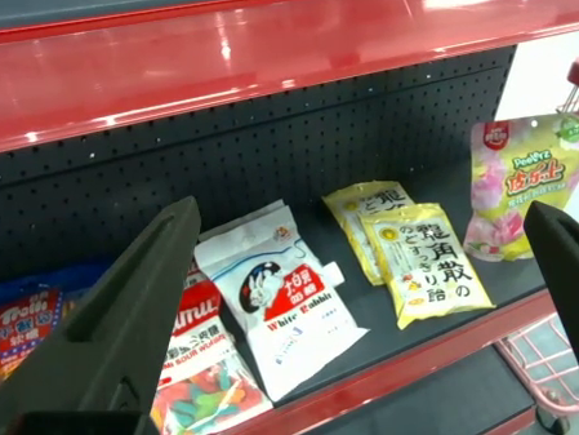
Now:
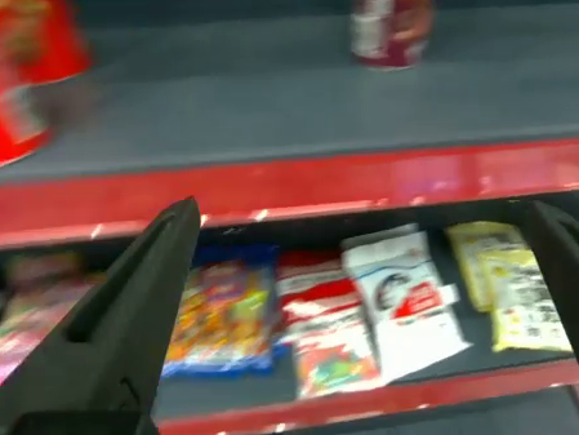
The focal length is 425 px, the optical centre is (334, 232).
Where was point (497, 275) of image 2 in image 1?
[387, 239]
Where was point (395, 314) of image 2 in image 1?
[270, 313]
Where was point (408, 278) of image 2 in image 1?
[279, 265]
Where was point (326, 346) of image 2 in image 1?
[181, 378]
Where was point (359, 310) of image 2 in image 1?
[218, 321]
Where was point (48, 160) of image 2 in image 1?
out of view
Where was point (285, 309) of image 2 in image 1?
hidden
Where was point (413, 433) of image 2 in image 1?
out of view
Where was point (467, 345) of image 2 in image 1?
[363, 332]
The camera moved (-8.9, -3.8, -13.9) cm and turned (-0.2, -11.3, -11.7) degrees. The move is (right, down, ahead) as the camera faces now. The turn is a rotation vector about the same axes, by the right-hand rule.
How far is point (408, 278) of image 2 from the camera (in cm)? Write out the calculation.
Same point in image 1: (279, 265)
Lens distortion: small
Corrected for the turn = (279, 265) rotated by (0.2, 11.3, 11.7) degrees = (357, 260)
Shift in x = 357 - 408 = -51 px
Pixels from centre = 357 - 334 = 23 px
Depth = (focal length × move right - pixels from centre × move ahead) / shift = (425 × (-8.9) - 23 × (-13.9)) / (-51) = (-3782.5 - (-319.7)) / (-51) = -3462.8 / (-51) = 67.9 cm
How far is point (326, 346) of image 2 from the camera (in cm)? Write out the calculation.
Same point in image 1: (181, 378)
Lens distortion: small
Corrected for the turn = (181, 378) rotated by (0.2, 11.3, 11.7) degrees = (246, 345)
Shift in x = 246 - 326 = -80 px
Pixels from centre = 246 - 334 = -88 px
Depth = (focal length × move right - pixels from centre × move ahead) / shift = (425 × (-8.9) - (-88) × (-13.9)) / (-80) = (-3782.5 - 1223.2) / (-80) = -5005.7 / (-80) = 62.6 cm
